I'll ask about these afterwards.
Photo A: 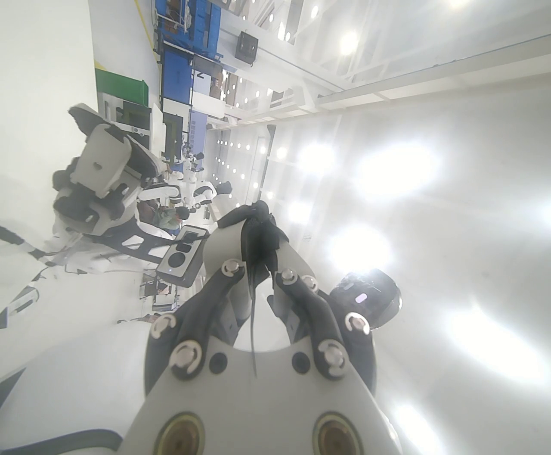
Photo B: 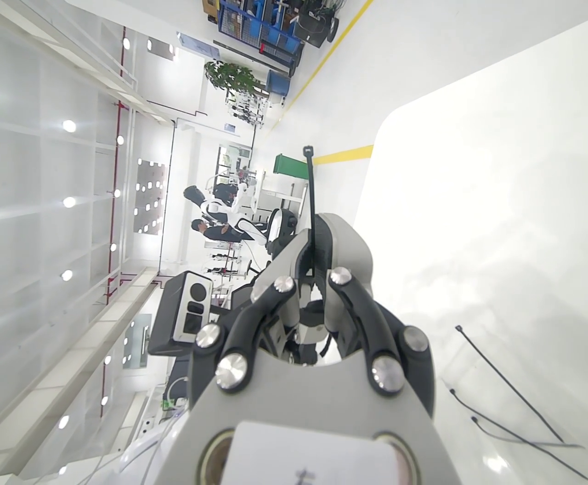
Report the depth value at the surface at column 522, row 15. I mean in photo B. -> The z-distance from the camera to the surface at column 522, row 15 is 0.82m.
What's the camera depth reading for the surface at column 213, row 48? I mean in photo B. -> The depth of the surface at column 213, row 48 is 3.90m.
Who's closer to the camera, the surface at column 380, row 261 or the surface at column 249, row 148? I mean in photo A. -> Looking at the surface at column 380, row 261 and the surface at column 249, row 148, the camera sits closer to the surface at column 380, row 261.
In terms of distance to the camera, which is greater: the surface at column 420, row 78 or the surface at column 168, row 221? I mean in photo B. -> Between the surface at column 420, row 78 and the surface at column 168, row 221, the greater distance from the camera belongs to the surface at column 168, row 221.
